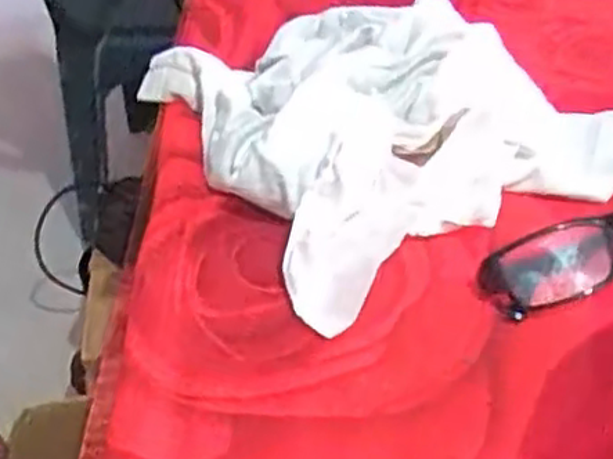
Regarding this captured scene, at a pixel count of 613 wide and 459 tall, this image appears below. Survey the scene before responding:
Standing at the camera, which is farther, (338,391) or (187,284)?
(187,284)

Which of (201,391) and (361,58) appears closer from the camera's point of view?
(201,391)

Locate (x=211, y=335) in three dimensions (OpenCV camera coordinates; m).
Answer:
(-0.044, 0.049, 0.411)

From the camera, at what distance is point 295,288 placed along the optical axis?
0.419 meters

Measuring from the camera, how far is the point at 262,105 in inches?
20.85

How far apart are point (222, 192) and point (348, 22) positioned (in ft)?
0.510

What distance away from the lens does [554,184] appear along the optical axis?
46.8cm

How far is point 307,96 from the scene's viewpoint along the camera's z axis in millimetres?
508

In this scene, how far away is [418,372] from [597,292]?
0.302ft

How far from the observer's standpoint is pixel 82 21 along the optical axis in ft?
3.547

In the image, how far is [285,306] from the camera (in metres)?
0.417

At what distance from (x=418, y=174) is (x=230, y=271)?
10.8 centimetres

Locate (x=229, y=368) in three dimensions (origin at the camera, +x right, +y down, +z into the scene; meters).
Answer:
(-0.034, 0.062, 0.394)

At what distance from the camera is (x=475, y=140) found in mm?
439

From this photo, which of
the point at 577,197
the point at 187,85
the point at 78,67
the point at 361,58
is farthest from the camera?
the point at 78,67

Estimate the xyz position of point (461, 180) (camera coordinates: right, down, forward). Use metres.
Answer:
(0.078, -0.025, 0.442)

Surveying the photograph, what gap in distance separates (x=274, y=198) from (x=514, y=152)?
0.129 metres

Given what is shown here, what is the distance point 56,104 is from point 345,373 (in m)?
1.968

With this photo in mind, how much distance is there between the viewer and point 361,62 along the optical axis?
1.683 feet

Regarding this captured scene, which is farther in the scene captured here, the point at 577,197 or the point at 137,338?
the point at 577,197

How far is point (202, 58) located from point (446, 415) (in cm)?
31.0

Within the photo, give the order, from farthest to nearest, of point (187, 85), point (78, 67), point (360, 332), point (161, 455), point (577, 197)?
point (78, 67), point (187, 85), point (577, 197), point (360, 332), point (161, 455)

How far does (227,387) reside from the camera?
38.4 centimetres
